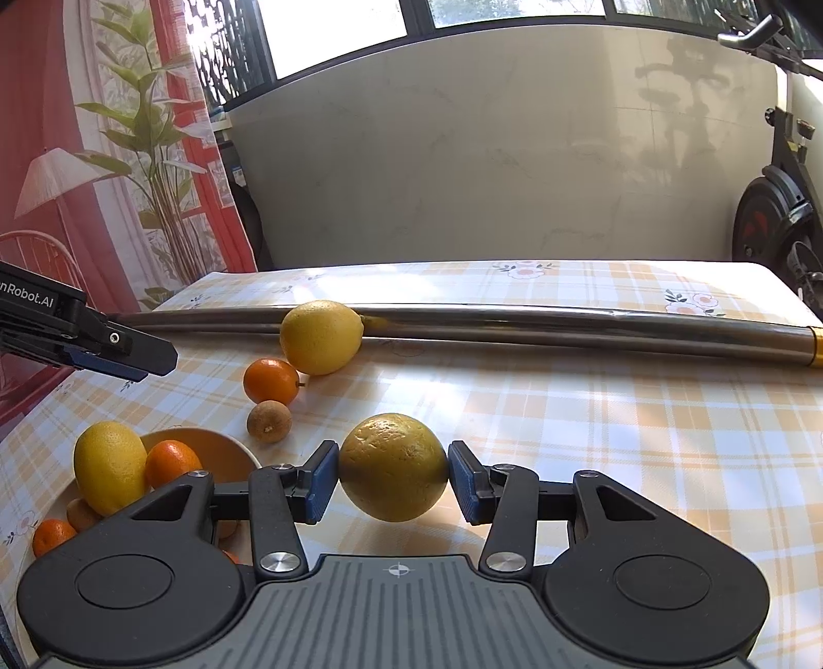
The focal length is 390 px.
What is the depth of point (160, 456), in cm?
18.9
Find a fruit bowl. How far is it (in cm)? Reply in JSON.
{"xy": [216, 453], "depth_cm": 20.8}
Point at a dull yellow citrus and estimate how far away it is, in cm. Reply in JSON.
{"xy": [392, 467], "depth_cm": 12.6}
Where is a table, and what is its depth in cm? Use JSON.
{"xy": [618, 422], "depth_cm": 18.9}
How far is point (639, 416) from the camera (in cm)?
18.7
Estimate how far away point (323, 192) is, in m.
1.52
